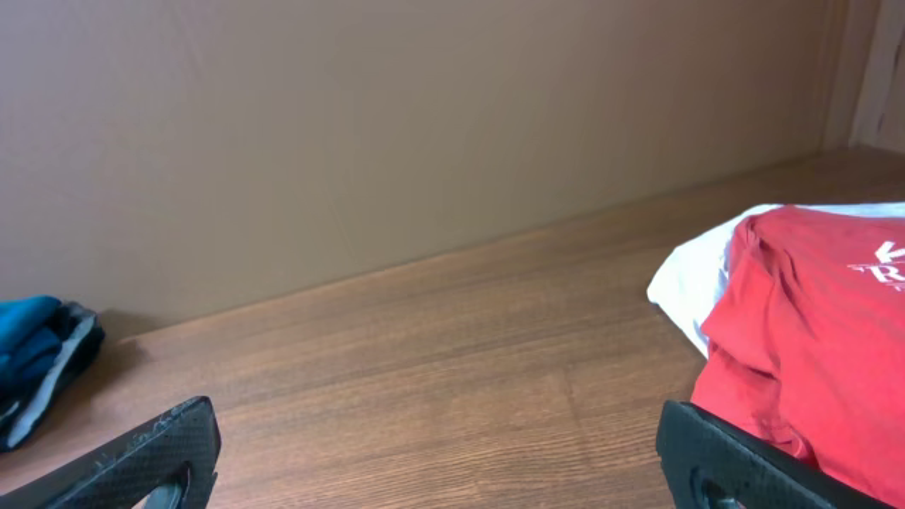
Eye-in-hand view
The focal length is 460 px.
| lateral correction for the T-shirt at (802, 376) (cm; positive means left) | -21.2 |
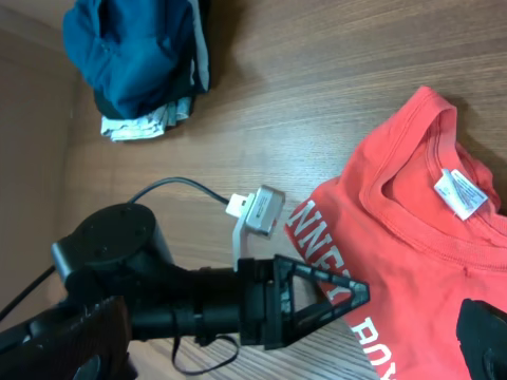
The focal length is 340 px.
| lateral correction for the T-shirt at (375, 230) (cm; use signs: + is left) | -6.6 |
